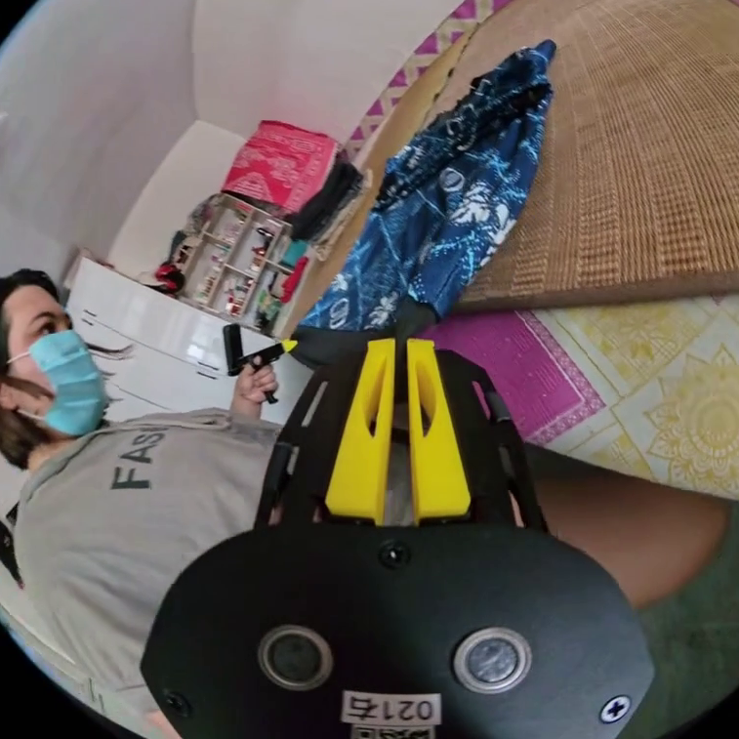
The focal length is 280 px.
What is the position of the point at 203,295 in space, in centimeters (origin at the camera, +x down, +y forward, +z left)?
(-78.1, 276.5, 188.1)

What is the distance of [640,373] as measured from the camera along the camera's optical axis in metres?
0.135

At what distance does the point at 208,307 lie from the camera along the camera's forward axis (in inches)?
108.73

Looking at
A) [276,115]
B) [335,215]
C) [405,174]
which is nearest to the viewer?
[405,174]

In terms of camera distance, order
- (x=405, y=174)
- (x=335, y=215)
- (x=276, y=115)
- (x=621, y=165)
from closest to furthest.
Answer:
(x=621, y=165) < (x=405, y=174) < (x=335, y=215) < (x=276, y=115)

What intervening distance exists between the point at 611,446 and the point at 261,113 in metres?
3.821

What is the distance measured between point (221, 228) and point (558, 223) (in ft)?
11.305

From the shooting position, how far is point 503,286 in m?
0.273

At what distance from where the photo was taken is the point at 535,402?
0.707 feet

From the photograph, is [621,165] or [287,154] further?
[287,154]

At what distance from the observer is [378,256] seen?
594mm

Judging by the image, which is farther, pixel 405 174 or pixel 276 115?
pixel 276 115

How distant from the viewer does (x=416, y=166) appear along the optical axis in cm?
55.3

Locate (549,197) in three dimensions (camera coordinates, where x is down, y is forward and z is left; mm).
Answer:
(-195, 233, -201)

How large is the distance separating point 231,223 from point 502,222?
133.35 inches

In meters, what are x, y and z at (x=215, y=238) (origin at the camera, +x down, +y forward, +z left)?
(-1.383, 2.621, 1.746)

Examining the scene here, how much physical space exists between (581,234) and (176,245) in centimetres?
354.2

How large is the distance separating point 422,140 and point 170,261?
10.297 ft

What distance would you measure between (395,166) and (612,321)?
0.724 metres

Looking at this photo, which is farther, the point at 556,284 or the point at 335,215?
the point at 335,215

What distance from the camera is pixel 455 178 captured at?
1.333 ft

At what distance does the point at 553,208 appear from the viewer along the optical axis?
0.226 metres

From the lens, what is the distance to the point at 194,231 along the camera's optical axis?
251.9cm
